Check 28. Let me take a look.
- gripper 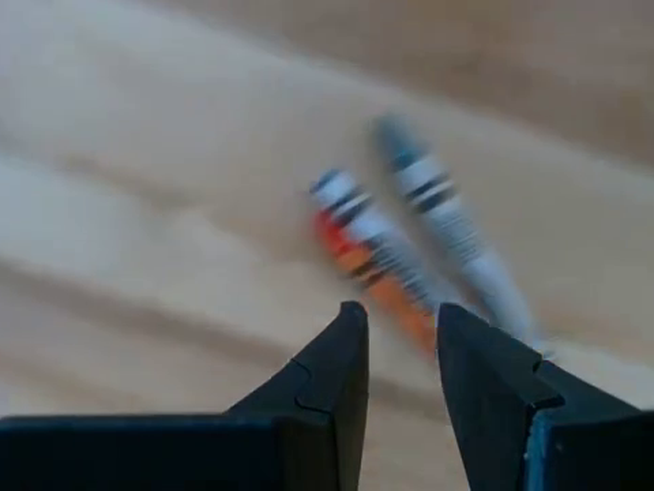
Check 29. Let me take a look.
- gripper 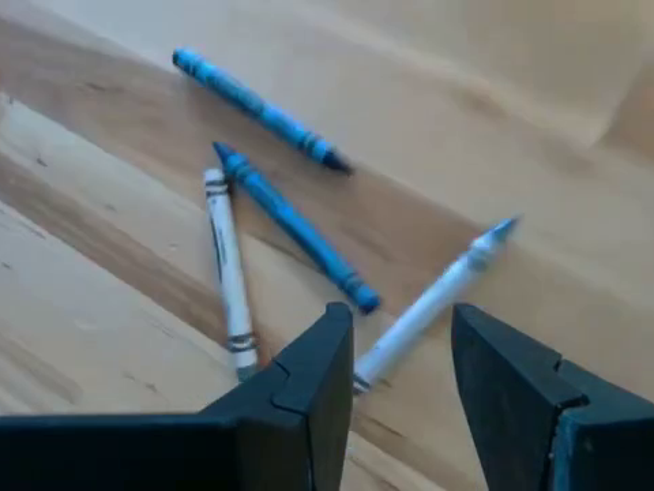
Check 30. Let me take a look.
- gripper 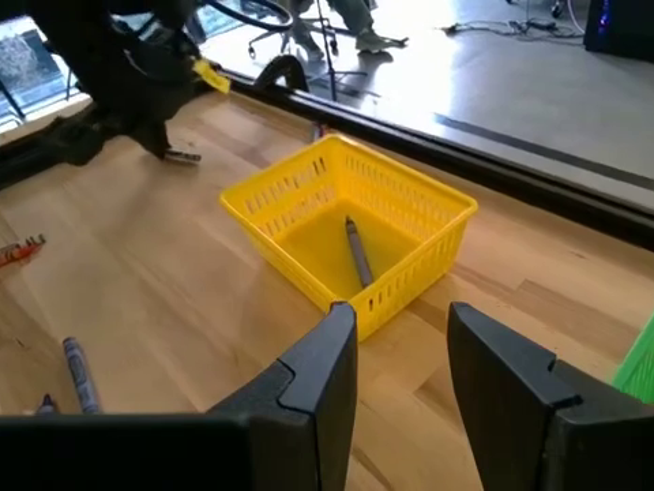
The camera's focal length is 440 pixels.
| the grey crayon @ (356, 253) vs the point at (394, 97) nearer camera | the grey crayon @ (356, 253) |
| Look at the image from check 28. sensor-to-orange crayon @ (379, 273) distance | 12.3 cm |
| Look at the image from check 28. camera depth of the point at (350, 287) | 13.1 cm |
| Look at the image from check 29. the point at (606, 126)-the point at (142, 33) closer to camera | the point at (606, 126) |
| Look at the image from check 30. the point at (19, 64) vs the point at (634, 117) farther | the point at (19, 64) |
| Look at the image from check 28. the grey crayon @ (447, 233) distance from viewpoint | 11.5 cm |
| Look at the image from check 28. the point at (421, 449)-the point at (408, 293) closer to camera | the point at (408, 293) |
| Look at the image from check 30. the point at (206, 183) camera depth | 45.9 cm |
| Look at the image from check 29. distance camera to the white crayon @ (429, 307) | 15.3 cm |
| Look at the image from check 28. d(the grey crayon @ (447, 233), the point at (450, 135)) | 2.6 cm |
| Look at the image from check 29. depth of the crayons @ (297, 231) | 16.8 cm |
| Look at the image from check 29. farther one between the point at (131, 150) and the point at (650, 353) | the point at (131, 150) |
